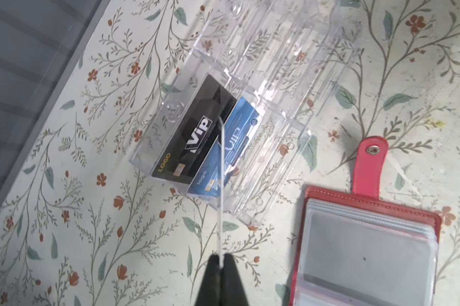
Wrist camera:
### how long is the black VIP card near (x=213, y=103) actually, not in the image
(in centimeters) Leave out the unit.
8

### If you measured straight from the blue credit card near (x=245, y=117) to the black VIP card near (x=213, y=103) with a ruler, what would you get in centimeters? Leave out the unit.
3

